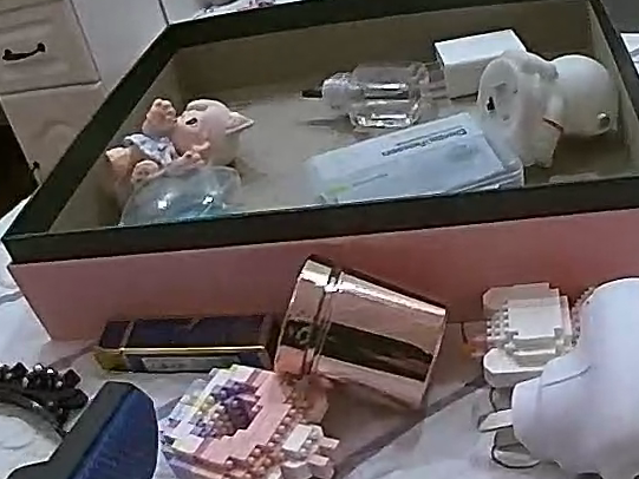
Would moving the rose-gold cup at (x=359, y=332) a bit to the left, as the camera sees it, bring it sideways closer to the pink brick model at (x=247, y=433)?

yes

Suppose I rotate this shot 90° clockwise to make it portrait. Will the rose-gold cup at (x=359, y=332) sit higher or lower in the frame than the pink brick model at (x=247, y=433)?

lower

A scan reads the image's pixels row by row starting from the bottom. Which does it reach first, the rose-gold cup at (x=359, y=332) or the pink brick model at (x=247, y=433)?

the pink brick model

